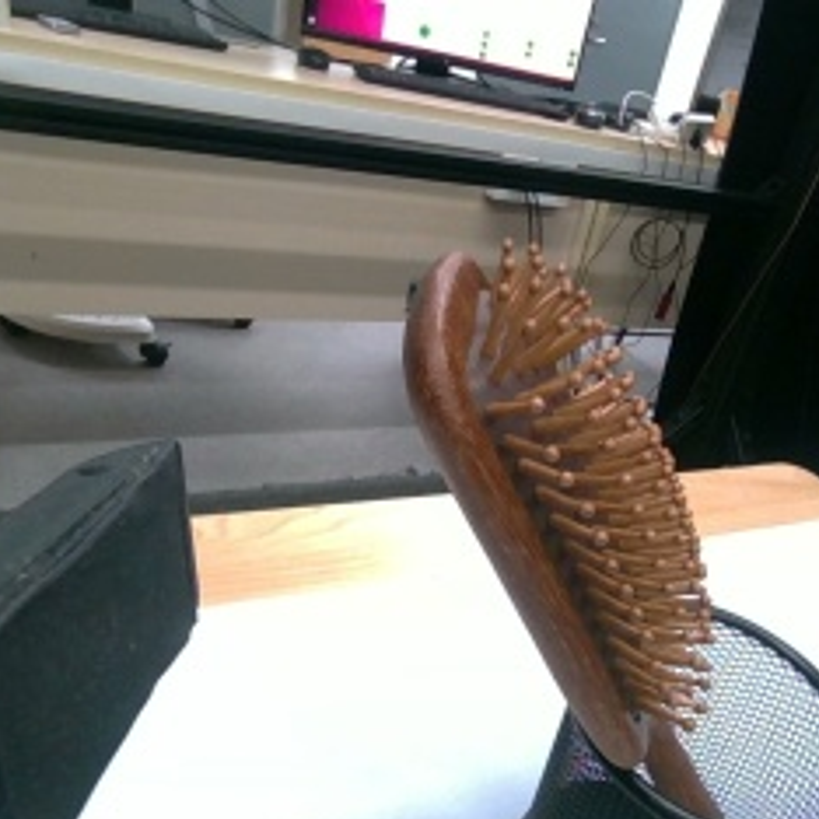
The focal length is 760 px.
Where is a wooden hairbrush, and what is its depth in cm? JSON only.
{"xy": [540, 435], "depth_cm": 14.9}
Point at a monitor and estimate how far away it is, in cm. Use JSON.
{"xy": [516, 40], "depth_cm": 162.9}
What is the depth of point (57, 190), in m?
1.157
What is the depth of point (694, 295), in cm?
143.6
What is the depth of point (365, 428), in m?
1.749
